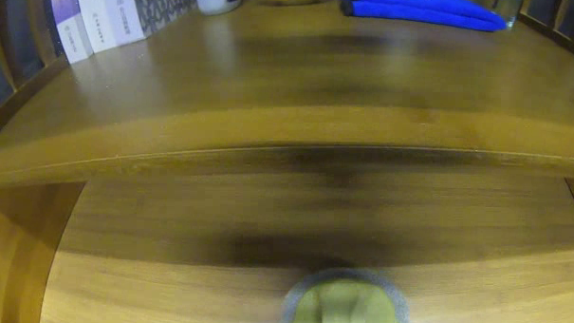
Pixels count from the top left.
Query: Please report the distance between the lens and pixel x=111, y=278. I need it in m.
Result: 0.195
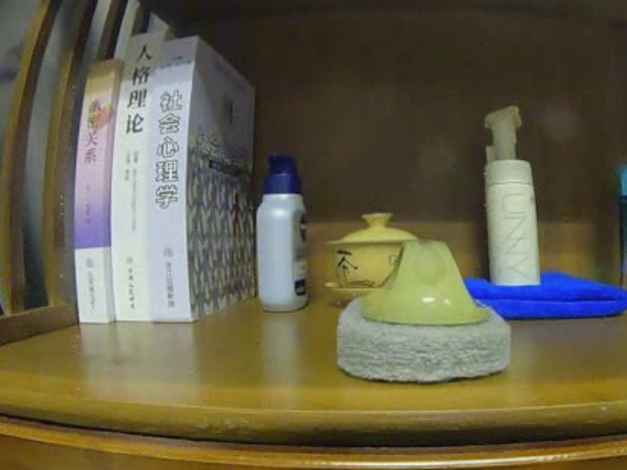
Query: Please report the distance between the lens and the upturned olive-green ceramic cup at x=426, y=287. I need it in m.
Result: 0.198
